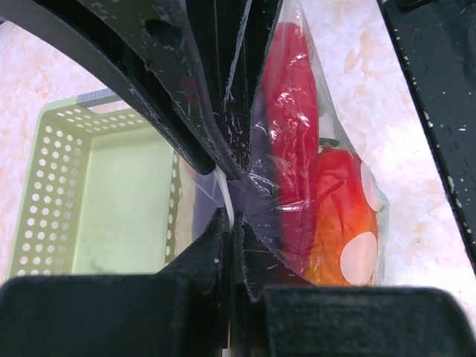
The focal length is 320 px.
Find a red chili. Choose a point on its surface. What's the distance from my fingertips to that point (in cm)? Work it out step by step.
Where the fingertips would meet: pixel (231, 220), depth ≈ 14.9 cm
Red chili: pixel (288, 81), depth ≈ 15.7 cm
Forward = object depth − fingertip depth = 15.7 − 14.9 = 0.8 cm
Right of the fingertips ≈ 2.8 cm
Down from the fingertips ≈ -6.7 cm
Total distance = √(forward² + right² + down²) = √(0.8² + 2.8² + (-6.7)²) = 7.3 cm
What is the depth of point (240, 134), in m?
0.125
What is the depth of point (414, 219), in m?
0.285
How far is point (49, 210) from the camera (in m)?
0.401
